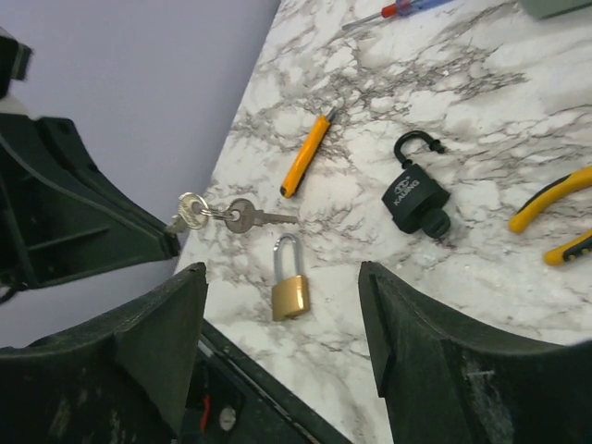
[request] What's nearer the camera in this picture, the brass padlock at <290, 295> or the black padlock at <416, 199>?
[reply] black padlock
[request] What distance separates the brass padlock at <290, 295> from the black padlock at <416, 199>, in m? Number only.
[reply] 0.193
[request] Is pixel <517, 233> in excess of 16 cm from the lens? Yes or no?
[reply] yes
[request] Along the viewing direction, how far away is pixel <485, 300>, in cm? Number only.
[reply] 30.0
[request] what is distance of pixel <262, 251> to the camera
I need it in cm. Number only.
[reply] 53.9
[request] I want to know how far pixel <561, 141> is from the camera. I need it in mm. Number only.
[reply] 296
